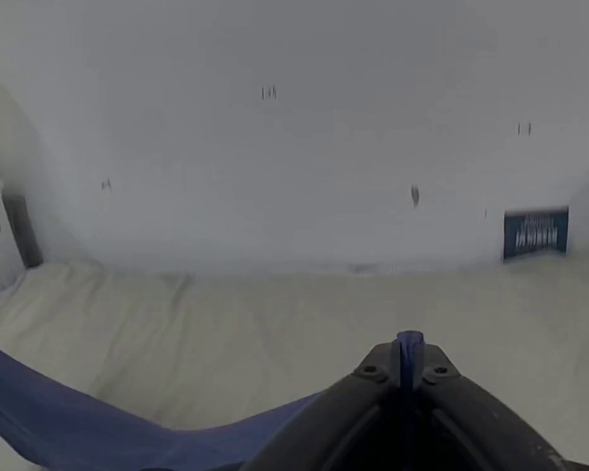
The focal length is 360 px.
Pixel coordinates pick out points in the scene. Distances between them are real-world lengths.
From pixel column 282, row 355 to pixel column 128, row 257 it is 0.803 metres.
A string stretched from pixel column 350, row 163 to pixel column 123, row 218 would measure 0.788 metres.
Pixel column 239, row 91 and pixel column 536, row 374 are 0.880 metres apart.
From where the picture was taken, pixel column 536, row 374 is about 0.439 metres away.
